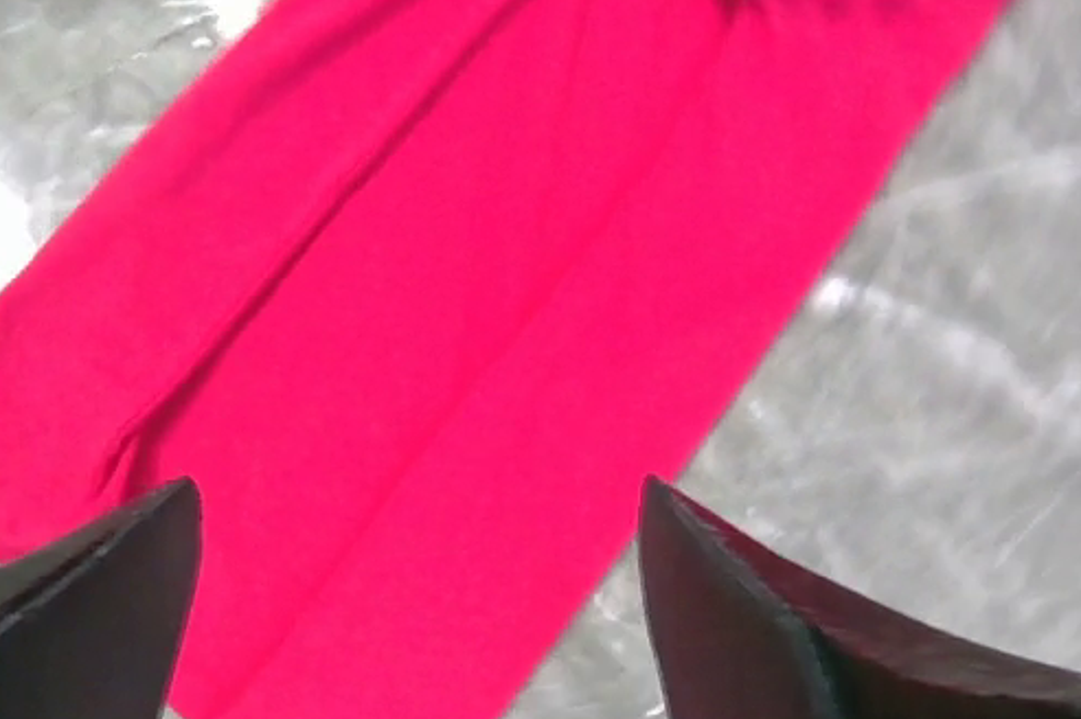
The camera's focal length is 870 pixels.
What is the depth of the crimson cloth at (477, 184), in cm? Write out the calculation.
True size ≈ 24.7 cm
Edges: (264, 20), (739, 387)
Size in pixels = √((739 − 264)² + (387 − 20)²) = 600 px
Distance = focal length × true size ÷ size in pixels = 870 × 24.7 ÷ 600 = 35.8 cm
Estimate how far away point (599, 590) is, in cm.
34.4
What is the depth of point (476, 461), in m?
0.341
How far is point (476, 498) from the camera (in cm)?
33.9
